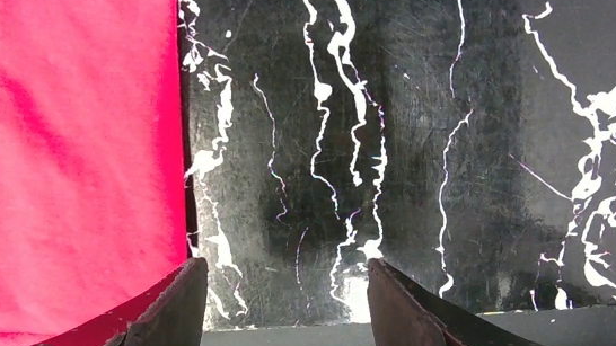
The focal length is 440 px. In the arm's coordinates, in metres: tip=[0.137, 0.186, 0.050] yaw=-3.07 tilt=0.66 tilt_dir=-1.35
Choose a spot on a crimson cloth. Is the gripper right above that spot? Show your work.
Crimson cloth: at (55, 197)
Going straight down, the gripper lands at: (298, 236)
Gap right in the image ≈ -0.103 m
Gap up in the image ≈ 0.018 m
Image right, in the arm's axes = (cos(yaw), sin(yaw)) = (cos(-3.07), sin(-3.07)) = (-0.997, -0.072)
Image up, in the arm's axes = (-sin(yaw), cos(yaw)) = (0.072, -0.997)
Move = gap right × image right + gap up × image up = -0.103 × (-0.997, -0.072) + 0.018 × (0.072, -0.997) = (0.104, -0.011) m
Goal = tip + move = (0.137, 0.186) + (0.104, -0.011) = (0.241, 0.175) m
Length of the move = √(0.104² + (-0.011)²) = 0.105 m
Lined up (within 0.02 m)? 0.105 ≥ 0.02, so no
